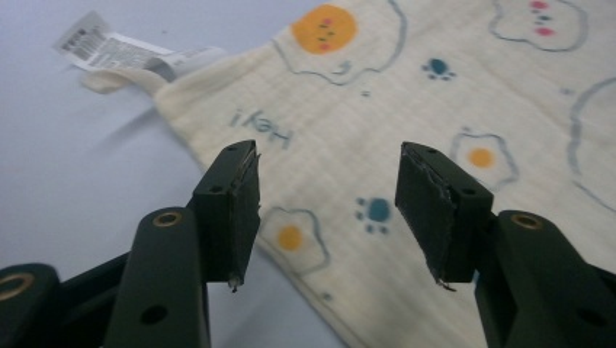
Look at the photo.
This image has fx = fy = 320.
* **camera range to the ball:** Not in this picture.
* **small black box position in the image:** No small black box visible.
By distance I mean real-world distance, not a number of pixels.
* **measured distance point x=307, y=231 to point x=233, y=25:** 13 cm.
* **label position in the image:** x=109, y=50
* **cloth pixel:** x=436, y=87
